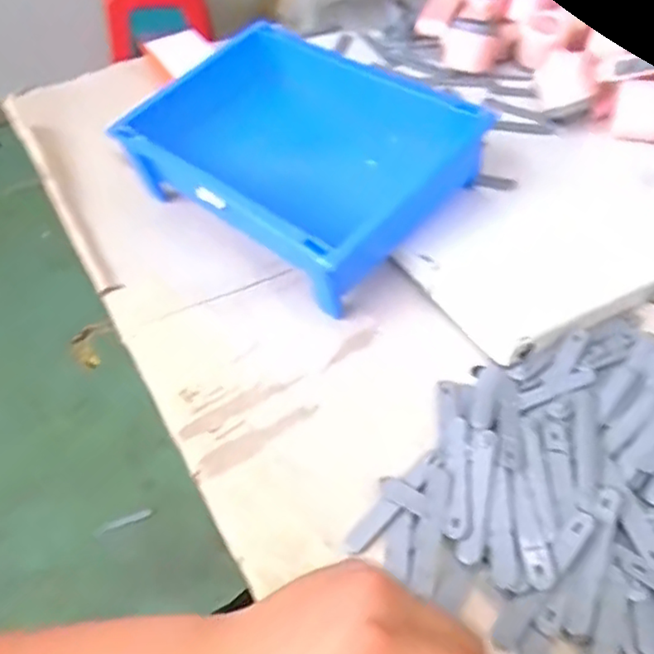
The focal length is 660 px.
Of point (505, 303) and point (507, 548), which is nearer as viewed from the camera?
point (507, 548)

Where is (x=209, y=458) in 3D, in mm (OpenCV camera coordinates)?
(-84, 94, 468)

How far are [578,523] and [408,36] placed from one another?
64.9cm

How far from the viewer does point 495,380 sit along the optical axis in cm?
50.3

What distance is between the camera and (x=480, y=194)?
0.611 metres

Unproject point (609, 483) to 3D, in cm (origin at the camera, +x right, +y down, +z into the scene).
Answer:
(18.5, 10.2, 43.0)

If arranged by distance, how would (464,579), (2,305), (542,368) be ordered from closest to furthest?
(464,579) < (542,368) < (2,305)

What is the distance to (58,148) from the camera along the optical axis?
28.54 inches

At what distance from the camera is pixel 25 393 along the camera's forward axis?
141.3 centimetres

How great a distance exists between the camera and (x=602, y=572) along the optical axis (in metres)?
0.387

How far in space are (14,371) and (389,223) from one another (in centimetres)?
118.9

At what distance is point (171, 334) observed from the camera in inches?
21.96

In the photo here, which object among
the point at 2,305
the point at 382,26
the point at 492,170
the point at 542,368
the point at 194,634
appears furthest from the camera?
the point at 2,305

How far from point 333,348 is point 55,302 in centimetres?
119.1

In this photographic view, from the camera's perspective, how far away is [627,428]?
1.500 feet

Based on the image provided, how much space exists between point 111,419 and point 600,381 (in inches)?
43.45

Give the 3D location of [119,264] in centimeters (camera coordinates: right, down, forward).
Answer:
(-19.4, -5.8, 61.4)

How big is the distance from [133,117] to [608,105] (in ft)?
1.592

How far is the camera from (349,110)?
0.653m

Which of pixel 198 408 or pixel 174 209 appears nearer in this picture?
pixel 198 408

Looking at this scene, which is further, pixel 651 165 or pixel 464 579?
pixel 651 165

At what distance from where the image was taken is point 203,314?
1.886ft

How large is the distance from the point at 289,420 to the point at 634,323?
29.5 centimetres
